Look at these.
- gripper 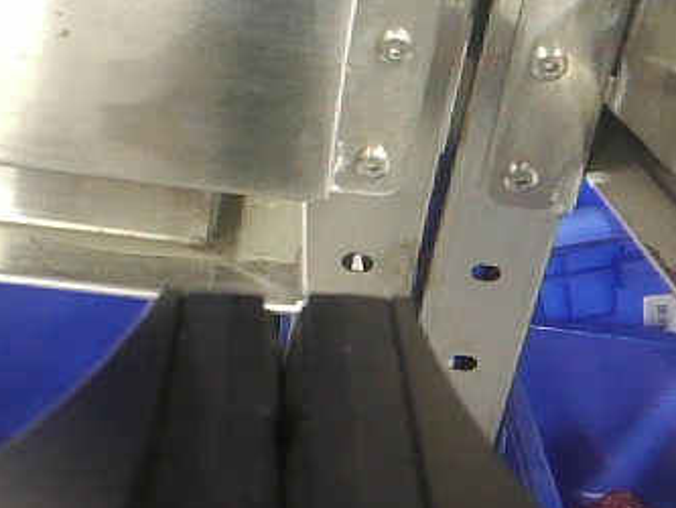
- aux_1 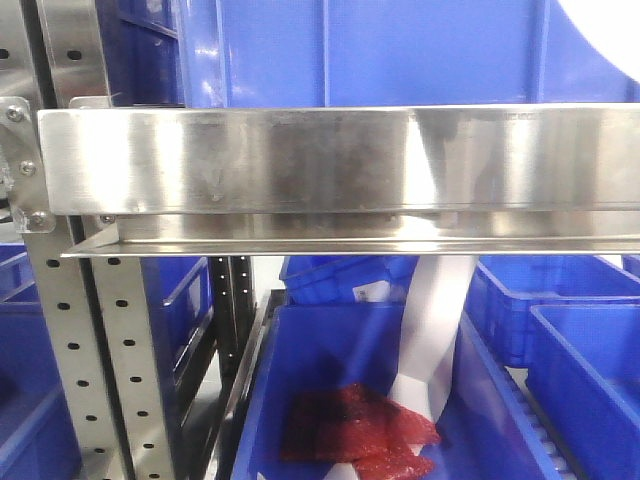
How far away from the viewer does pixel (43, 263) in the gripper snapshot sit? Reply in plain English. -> From the lens, pixel (43, 263) in the gripper snapshot is about 25.9 centimeters away.
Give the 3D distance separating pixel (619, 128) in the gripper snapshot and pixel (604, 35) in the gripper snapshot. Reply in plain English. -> The estimated distance from pixel (604, 35) in the gripper snapshot to pixel (619, 128) in the gripper snapshot is 4.6 centimeters.
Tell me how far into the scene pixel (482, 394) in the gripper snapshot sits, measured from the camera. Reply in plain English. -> Pixel (482, 394) in the gripper snapshot appears at a camera distance of 46.9 centimeters.
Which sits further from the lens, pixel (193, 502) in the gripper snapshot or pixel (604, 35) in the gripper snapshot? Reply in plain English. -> Checking pixel (604, 35) in the gripper snapshot against pixel (193, 502) in the gripper snapshot, the farther from the camera turns out to be pixel (604, 35) in the gripper snapshot.
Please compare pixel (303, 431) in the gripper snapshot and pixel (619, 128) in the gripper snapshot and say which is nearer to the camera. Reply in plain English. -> Of pixel (303, 431) in the gripper snapshot and pixel (619, 128) in the gripper snapshot, the shallower in depth is pixel (303, 431) in the gripper snapshot.
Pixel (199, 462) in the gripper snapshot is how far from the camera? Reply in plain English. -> The z-distance from the camera to pixel (199, 462) in the gripper snapshot is 8.5 centimeters.
